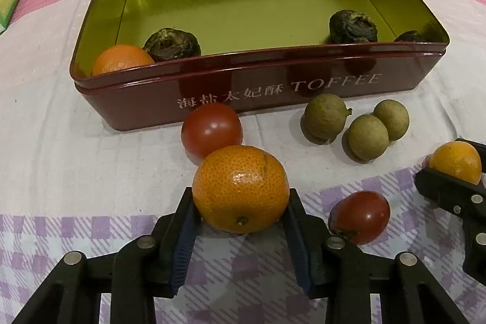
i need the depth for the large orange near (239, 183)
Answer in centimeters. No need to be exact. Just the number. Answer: 9
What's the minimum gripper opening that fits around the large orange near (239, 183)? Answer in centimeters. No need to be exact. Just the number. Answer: 4
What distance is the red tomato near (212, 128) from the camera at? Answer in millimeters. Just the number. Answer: 118
